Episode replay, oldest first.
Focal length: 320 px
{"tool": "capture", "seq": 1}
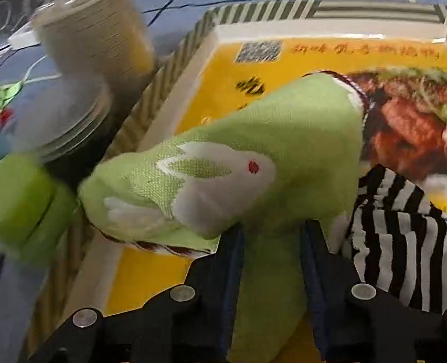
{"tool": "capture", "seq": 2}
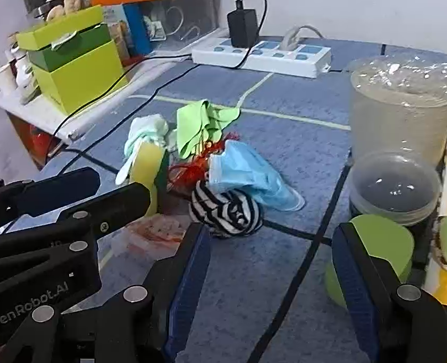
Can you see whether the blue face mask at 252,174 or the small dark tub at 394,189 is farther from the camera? blue face mask
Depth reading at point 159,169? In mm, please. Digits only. 294
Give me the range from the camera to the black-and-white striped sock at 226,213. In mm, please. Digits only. 273
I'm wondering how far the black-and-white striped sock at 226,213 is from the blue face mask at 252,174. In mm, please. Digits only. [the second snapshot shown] 42
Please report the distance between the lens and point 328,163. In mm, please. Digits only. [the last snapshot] 321
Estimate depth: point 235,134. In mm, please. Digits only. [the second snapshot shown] 388
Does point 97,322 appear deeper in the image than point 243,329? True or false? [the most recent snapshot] False.
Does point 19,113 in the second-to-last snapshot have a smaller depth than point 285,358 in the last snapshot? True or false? False.
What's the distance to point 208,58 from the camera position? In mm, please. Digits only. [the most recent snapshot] 572
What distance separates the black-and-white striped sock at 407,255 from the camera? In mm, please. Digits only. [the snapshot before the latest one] 99
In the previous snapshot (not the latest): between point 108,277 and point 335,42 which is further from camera point 335,42
